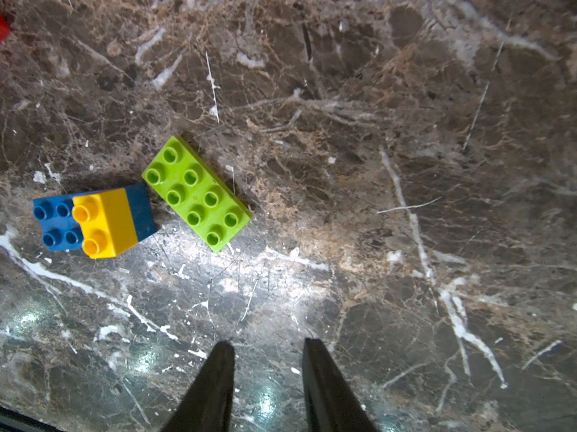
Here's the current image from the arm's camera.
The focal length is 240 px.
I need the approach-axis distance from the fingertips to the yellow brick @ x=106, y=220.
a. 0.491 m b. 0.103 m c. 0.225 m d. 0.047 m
d
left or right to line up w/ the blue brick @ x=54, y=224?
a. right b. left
b
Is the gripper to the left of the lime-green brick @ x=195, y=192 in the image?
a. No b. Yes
a
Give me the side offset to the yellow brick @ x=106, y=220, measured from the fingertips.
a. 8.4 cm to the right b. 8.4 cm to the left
b
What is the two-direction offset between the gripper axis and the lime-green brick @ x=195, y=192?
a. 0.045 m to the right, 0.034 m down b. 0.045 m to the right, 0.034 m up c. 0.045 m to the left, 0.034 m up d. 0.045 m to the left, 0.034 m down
c
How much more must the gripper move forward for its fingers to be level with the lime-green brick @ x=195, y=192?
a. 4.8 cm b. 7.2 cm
b
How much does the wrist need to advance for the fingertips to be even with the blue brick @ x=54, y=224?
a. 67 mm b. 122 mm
a
